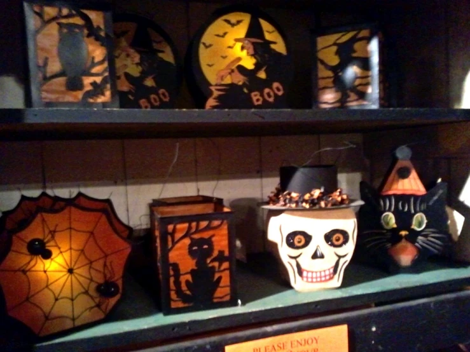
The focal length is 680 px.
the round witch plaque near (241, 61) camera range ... 137.2 centimeters
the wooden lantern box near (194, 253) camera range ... 118.4 centimeters
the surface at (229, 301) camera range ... 120.2 centimeters
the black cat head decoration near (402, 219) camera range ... 134.2 centimeters
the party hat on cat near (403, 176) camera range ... 135.8 centimeters
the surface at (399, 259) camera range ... 135.5 centimeters
